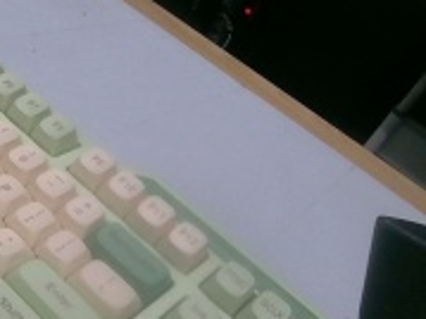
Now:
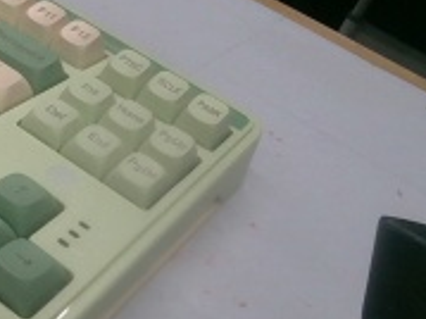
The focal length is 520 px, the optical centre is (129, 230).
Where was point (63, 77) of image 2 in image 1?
[169, 285]
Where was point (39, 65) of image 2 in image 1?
[151, 279]
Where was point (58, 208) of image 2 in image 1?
out of view
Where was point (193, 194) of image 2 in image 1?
out of view
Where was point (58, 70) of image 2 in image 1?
[167, 281]
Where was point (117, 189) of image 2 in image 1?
out of view
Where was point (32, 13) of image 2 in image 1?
[142, 209]
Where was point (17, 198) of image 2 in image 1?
out of view
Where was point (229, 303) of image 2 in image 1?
out of view
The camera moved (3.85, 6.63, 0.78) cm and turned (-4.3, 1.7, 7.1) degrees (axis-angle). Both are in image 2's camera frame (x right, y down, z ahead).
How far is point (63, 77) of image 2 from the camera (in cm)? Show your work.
In image 1: (169, 285)
Lens distortion: small
Without the rotation = (169, 285) rotated by (4.3, -1.7, -7.1) degrees = (157, 241)
Parallax in y = 241 - 77 = 164 px
Pixels from centre = 241 - 230 = 11 px
Depth = (focal length * move down - pixels from centre * move ahead) / parallax = (520 * 6.63 - 11 * 0.78) / 164 = (3447.6 - 8.58) / 164 = 3439.02 / 164 = 21.0 cm
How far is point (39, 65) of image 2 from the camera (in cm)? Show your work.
In image 1: (151, 279)
Lens distortion: small
Without the rotation = (151, 279) rotated by (4.3, -1.7, -7.1) degrees = (139, 238)
Parallax in y = 238 - 65 = 173 px
Pixels from centre = 238 - 230 = 8 px
Depth = (focal length * move down - pixels from centre * move ahead) / parallax = (520 * 6.63 - 8 * 0.78) / 173 = (3447.6 - 6.24) / 173 = 3441.36 / 173 = 19.9 cm
